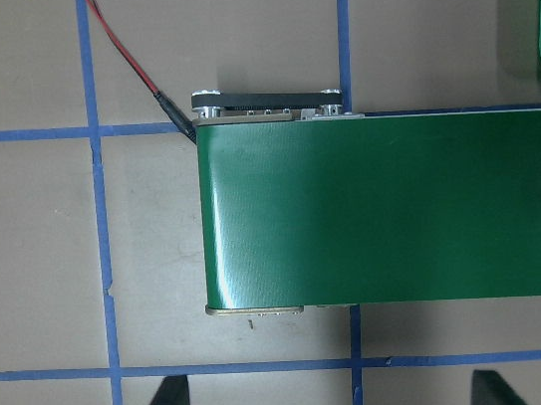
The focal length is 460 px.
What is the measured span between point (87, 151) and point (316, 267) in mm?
245

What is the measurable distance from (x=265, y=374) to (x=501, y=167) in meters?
0.289

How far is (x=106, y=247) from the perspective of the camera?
45.3cm

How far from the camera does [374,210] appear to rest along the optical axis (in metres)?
0.364

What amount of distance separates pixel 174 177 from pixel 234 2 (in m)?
0.170

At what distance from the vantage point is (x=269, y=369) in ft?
1.487

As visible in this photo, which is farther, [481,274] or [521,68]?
[521,68]

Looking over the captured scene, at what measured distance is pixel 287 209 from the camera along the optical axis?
0.368 m

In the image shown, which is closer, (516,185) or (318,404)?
(516,185)

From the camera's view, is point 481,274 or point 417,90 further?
point 417,90

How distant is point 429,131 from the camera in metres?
0.357

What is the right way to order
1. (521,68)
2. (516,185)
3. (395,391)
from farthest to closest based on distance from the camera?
(395,391) → (521,68) → (516,185)

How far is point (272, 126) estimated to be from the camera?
1.192ft

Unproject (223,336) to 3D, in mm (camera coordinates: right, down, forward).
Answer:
(-46, 133, 454)

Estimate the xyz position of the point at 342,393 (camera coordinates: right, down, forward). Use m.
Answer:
(0.071, 0.190, 0.451)

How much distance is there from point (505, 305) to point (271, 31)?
34.3 cm

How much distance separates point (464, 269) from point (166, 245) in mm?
270

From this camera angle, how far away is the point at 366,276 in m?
0.367

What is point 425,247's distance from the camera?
364mm

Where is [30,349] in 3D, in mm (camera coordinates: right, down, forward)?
(-239, 147, 466)

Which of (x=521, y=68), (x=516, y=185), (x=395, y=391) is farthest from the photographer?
(x=395, y=391)

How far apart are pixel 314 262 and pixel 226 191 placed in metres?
0.090

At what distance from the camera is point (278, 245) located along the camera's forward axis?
37.0 cm
